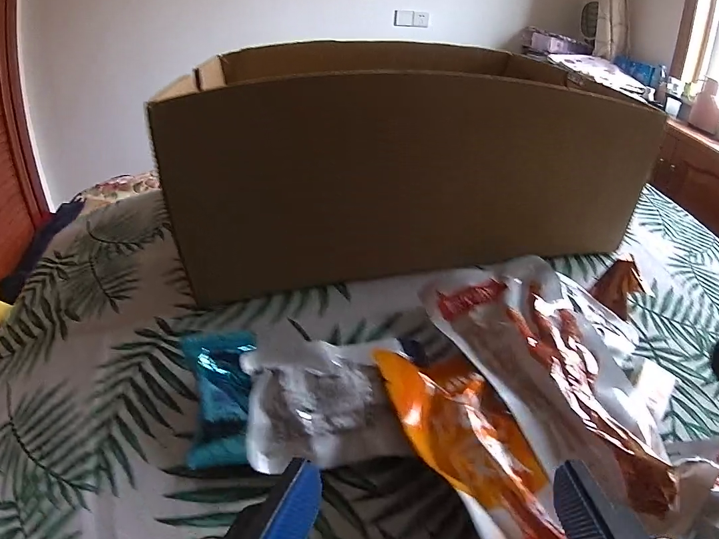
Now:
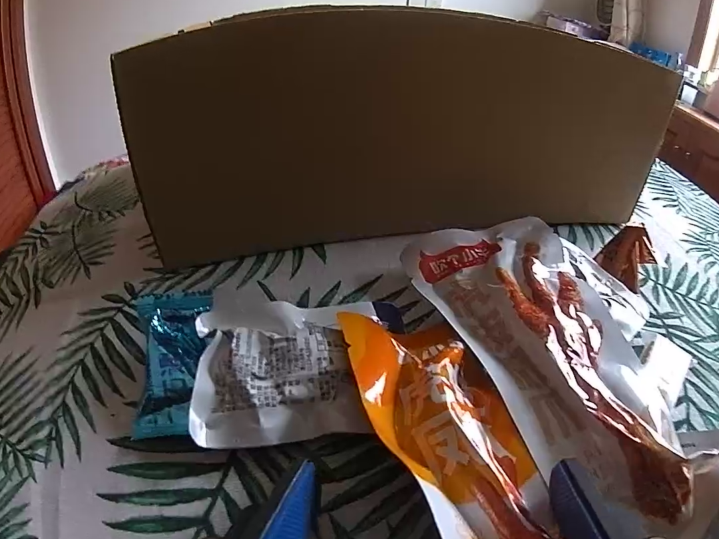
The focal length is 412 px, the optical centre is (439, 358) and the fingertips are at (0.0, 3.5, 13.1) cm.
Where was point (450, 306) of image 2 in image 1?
[467, 341]
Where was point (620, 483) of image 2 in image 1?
[617, 489]
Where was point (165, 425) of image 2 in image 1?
[221, 454]
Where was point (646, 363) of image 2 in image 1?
[636, 385]
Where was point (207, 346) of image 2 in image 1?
[256, 383]
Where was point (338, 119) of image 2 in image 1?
[361, 172]
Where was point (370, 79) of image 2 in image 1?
[387, 135]
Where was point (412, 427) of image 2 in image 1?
[446, 449]
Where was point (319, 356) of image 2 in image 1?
[362, 391]
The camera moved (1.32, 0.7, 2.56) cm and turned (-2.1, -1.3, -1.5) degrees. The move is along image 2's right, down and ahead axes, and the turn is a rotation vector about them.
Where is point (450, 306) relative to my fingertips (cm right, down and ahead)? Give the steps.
Same point in image 1: (467, 341)
Lens distortion: small
Without the rotation = (467, 341) rotated by (2.1, 1.3, 1.5) degrees = (477, 327)
Disparity in x = 477 − 450 = 27 px
Pixels from centre = 477 − 439 = 38 px
Depth = (focal length × move right − pixels from centre × move ahead) ÷ disparity = (412 × 1.32 − 38 × 2.56) ÷ 27 = (543.84 − 97.28) ÷ 27 = 446.56 ÷ 27 = 16.5 cm
Right of the camera = (x − centre x) × depth ÷ focal length = (450 − 439) × 16.5 ÷ 412 = 0.4 cm
Down from the camera = (y − centre y) × depth ÷ focal length = (306 − 358) × 16.5 ÷ 412 = -2.1 cm
Offset = (right, down, depth) − fingertips = (0.4, -2.1, 16.5) − (0.0, 3.5, 13.1) = (0.4, -5.6, 3.4) cm
If I closed now, would that point be between the fingertips? no
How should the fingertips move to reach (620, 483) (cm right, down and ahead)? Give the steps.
Same point in image 1: (617, 489)
Lens distortion: too large to triangulate
Depth by eye ≈ 12.0 cm
Right of the camera ≈ 5.9 cm
Down from the camera ≈ 4.1 cm
Offset = (right, down, depth) − fingertips = (5.9, 4.1, 12.0) − (0.0, 3.5, 13.1) = (5.9, 0.6, -1.1) cm
If I closed now, would that point be between the fingertips? no
